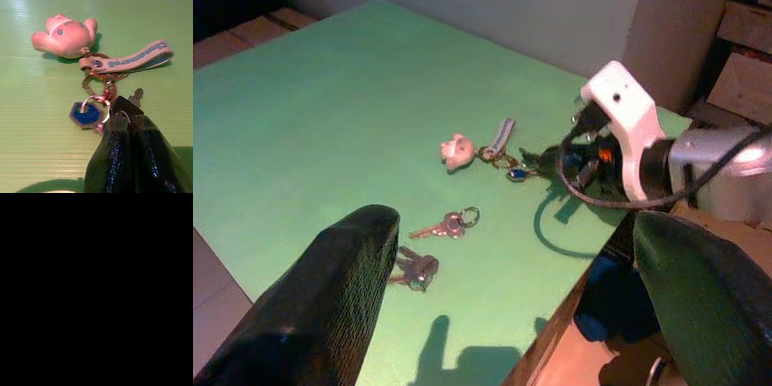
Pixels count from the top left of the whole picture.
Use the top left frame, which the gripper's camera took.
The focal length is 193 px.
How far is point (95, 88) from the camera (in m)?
0.140
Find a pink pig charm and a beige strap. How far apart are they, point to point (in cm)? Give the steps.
Pink pig charm: at (64, 37), depth ≈ 13.9 cm
Beige strap: at (133, 56), depth ≈ 14.8 cm
Difference in the image plane ≈ 5.2 cm
Depth difference = 14.8 - 13.9 = 0.9 cm
Straight-line distance = sqrt(difference in the image plane^2 + depth difference^2) = sqrt(5.2^2 + 0.9^2) = 5.3 cm
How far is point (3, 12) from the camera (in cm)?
18.9
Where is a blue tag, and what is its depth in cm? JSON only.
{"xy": [85, 114], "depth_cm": 12.5}
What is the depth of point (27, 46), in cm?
16.4
